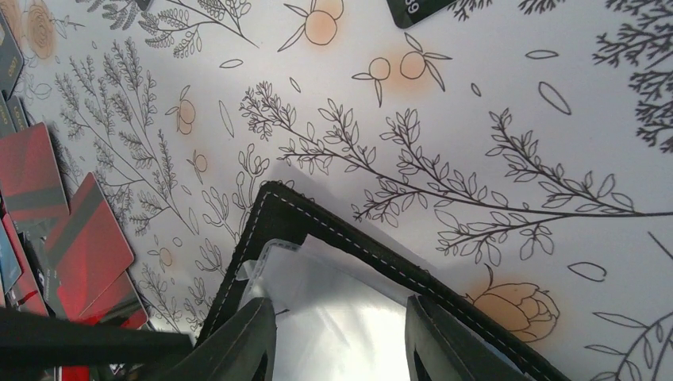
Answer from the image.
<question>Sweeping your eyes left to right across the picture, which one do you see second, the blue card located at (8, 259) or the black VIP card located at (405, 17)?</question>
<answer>the black VIP card</answer>
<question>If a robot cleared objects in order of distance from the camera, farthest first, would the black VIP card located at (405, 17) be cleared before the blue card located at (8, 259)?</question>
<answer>no</answer>
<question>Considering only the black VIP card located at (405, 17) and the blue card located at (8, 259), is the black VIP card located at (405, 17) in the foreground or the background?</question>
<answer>the foreground</answer>
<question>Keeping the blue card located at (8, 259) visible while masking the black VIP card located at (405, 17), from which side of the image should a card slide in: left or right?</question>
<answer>right</answer>
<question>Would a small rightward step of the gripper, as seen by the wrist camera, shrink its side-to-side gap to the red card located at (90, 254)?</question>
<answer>no</answer>
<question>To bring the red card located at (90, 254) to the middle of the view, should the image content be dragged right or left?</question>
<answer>right</answer>
